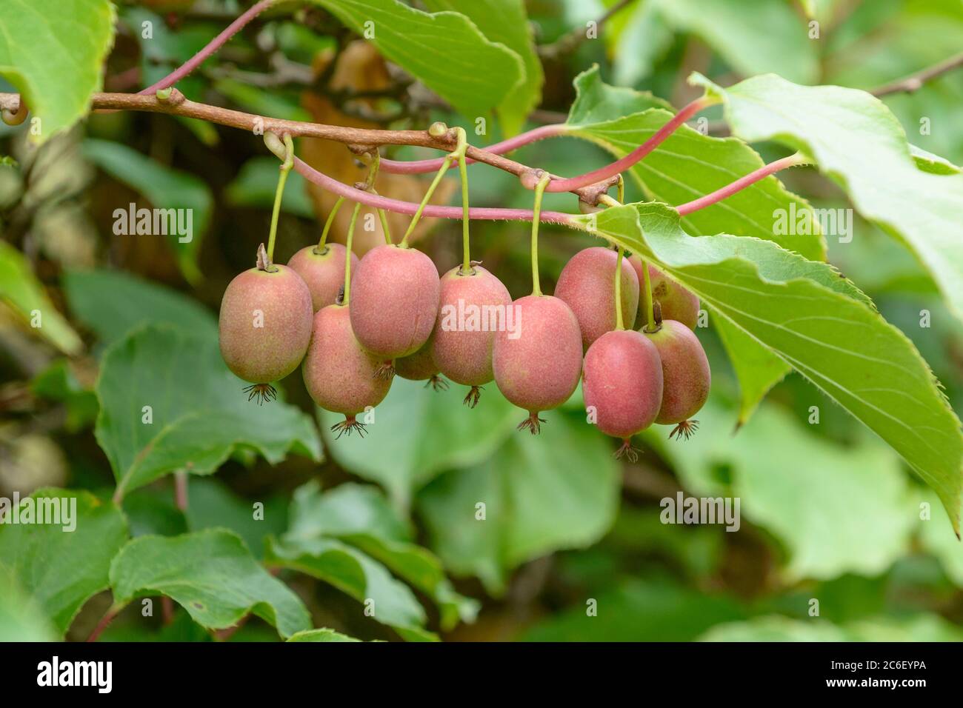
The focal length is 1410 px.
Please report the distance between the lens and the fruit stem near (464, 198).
28.5 centimetres

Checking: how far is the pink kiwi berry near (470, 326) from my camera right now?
29.0 centimetres

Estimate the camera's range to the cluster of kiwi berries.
30.0 centimetres

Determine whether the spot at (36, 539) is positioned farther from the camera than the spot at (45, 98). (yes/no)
yes

